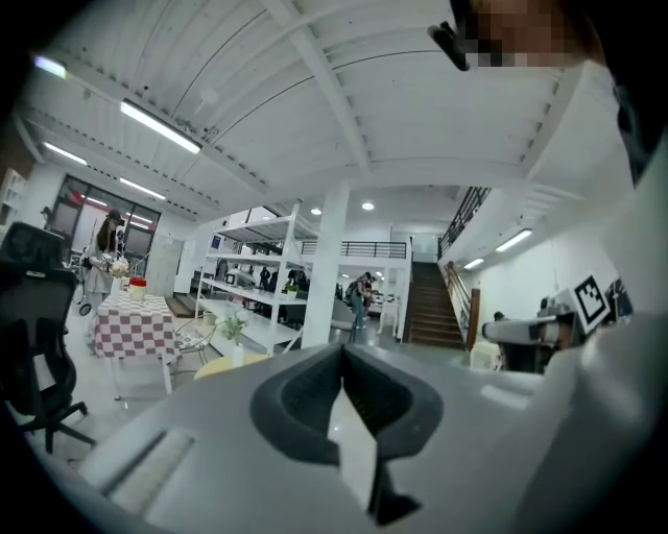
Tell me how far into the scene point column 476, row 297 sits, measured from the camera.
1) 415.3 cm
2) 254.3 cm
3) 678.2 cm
2
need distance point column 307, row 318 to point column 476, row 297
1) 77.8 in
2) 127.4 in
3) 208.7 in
2
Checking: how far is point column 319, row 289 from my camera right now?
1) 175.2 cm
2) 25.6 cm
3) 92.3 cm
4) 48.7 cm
1
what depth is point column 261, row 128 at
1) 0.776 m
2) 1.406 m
2
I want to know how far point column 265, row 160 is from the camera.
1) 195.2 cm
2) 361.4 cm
1
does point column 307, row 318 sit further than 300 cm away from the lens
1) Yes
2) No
2
